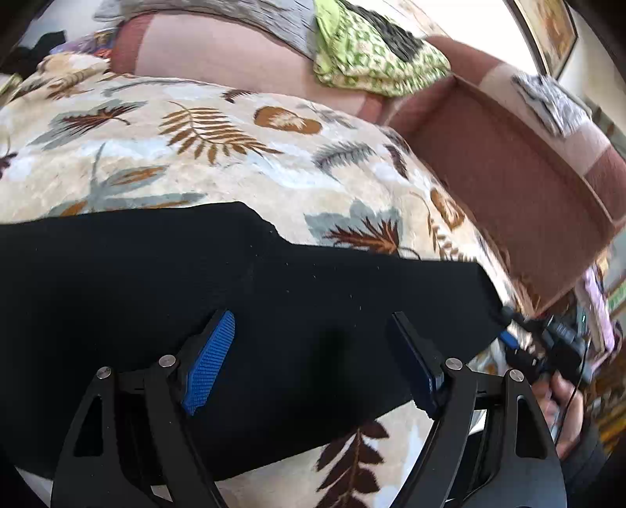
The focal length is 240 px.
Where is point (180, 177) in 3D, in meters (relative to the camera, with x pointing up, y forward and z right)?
(0.067, 0.176, -0.109)

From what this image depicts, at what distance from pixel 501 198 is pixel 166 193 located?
2.381ft

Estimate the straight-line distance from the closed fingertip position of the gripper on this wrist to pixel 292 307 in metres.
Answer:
0.01

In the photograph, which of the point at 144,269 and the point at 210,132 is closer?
the point at 144,269

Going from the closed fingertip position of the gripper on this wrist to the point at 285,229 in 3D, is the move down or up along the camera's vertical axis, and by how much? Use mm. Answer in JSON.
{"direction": "up", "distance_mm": 56}

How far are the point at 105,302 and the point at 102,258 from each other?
0.03 metres

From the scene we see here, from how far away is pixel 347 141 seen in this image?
1.339 ft

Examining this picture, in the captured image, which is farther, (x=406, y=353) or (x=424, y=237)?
(x=424, y=237)

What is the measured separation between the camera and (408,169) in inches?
19.26

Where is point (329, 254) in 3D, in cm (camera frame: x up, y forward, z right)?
(0.1, 17.7, 1.5)

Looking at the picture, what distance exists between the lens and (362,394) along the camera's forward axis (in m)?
0.12

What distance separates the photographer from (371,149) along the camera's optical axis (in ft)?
1.36

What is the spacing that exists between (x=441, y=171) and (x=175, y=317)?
78.5cm

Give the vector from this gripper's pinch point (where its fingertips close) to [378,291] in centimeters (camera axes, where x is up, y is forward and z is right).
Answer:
(0.8, 4.9, 5.4)

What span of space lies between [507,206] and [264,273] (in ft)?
2.19

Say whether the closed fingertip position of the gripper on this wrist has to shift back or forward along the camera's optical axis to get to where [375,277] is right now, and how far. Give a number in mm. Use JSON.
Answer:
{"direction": "forward", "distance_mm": 56}

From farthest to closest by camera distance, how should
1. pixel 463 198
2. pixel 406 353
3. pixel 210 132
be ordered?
1. pixel 463 198
2. pixel 210 132
3. pixel 406 353

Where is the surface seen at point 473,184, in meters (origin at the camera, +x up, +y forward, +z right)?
(0.209, 0.562, 0.476)

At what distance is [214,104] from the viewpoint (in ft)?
0.97

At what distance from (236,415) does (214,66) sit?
2.021 ft

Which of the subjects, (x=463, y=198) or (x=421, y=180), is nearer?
(x=421, y=180)

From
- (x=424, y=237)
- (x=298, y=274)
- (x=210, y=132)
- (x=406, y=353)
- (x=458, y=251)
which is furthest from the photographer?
(x=458, y=251)

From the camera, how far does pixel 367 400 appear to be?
12.1 cm

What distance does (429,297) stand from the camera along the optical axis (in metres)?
0.20

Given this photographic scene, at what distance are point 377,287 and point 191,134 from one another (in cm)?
24.8

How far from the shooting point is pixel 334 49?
0.41 m

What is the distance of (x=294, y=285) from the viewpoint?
149 millimetres
